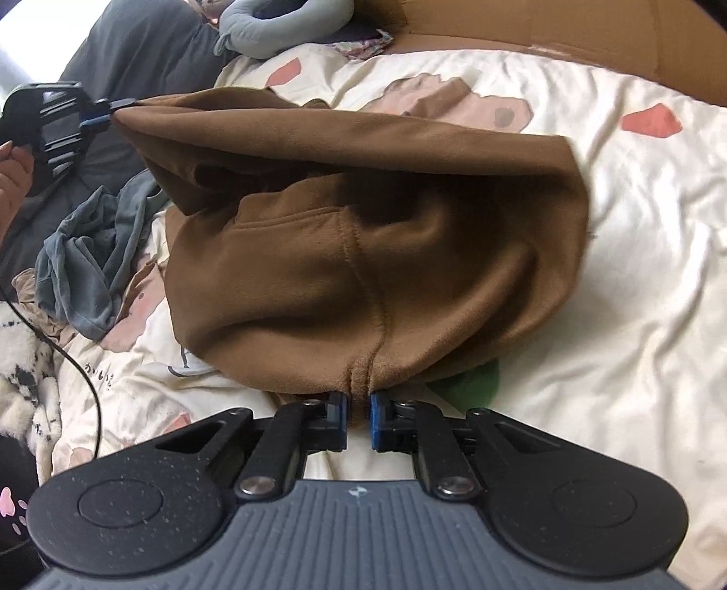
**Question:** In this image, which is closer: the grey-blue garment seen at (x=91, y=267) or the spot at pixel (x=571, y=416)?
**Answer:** It's the spot at pixel (x=571, y=416).

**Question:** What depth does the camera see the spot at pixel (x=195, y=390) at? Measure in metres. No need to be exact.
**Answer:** Roughly 0.26 metres from the viewpoint.

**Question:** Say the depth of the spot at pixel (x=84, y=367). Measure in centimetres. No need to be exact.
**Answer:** The depth is 39 centimetres.

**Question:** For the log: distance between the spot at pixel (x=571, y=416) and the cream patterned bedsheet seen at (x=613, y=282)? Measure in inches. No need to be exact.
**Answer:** I'd say 3 inches.

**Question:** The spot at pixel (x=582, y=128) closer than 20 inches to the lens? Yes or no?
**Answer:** Yes

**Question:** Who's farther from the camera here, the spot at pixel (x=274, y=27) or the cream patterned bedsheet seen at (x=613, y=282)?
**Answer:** The spot at pixel (x=274, y=27) is deeper.

